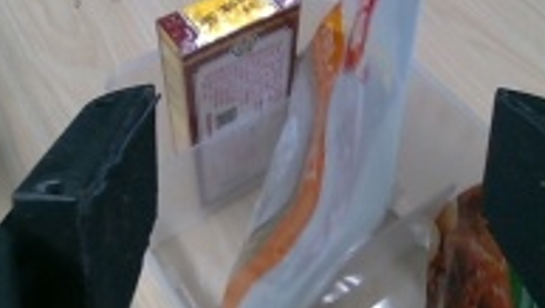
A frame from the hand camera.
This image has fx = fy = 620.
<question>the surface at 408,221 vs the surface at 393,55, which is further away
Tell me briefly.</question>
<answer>Farther: the surface at 408,221</answer>
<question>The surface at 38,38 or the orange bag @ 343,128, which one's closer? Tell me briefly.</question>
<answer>Closer: the orange bag @ 343,128</answer>
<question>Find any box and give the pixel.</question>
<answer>230,77</answer>
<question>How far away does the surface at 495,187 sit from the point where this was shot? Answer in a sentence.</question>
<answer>The surface at 495,187 sits about 3.9 inches away.</answer>
